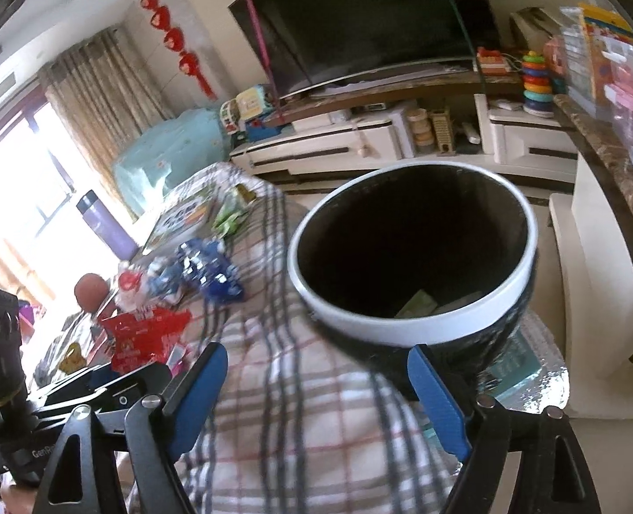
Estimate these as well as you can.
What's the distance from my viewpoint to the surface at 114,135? 177.2 cm.
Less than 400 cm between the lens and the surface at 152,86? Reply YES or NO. YES.
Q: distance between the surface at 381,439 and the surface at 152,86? 303.2 cm.
